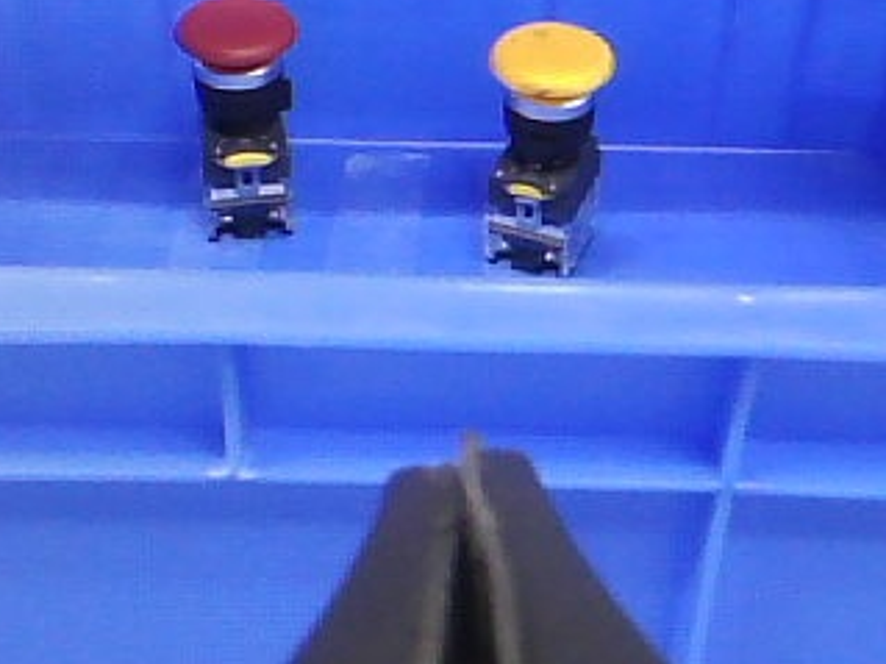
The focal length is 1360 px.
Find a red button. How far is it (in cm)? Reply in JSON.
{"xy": [237, 31], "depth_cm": 43.5}
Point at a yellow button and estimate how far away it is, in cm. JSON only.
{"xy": [551, 62], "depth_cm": 42.0}
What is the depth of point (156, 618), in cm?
21.2
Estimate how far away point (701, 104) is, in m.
0.510
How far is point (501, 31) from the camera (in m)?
0.494
